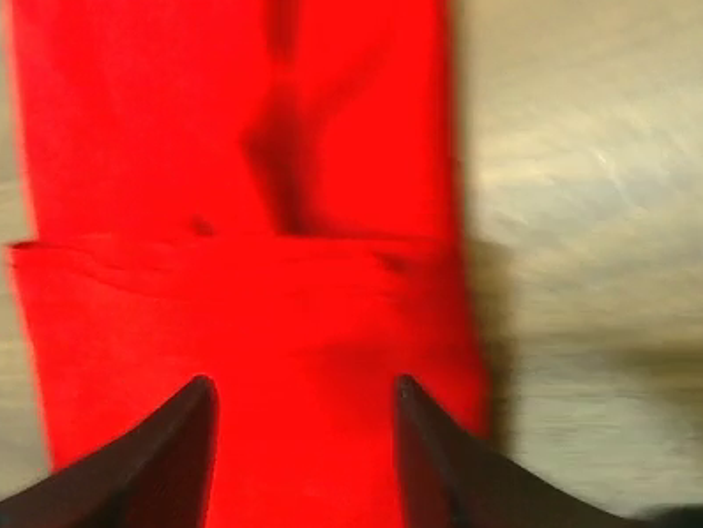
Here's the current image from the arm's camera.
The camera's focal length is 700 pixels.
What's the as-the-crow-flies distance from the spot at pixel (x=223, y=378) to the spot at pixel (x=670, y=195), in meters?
About 0.148 meters.

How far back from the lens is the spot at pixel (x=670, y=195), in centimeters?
About 14.5 centimeters.

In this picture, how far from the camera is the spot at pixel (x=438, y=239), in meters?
About 0.177 meters.

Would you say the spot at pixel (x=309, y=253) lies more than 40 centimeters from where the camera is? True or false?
False.

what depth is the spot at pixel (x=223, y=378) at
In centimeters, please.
About 23.0 centimeters.

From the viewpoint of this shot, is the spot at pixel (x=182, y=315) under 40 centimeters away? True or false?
True.

